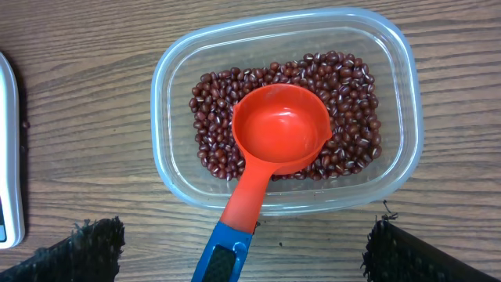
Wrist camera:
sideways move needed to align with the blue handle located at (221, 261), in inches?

Left 0.5 inches

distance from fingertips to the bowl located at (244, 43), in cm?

Around 12.2 centimeters

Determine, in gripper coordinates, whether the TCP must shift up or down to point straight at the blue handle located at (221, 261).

Down

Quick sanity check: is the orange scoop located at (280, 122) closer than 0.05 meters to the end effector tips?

No

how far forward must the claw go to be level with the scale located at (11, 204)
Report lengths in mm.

Around 120 millimeters

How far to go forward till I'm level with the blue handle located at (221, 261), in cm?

Around 2.1 centimeters

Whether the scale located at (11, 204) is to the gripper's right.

No

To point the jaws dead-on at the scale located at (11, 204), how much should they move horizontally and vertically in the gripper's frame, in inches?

Left 8.9 inches / down 3.3 inches

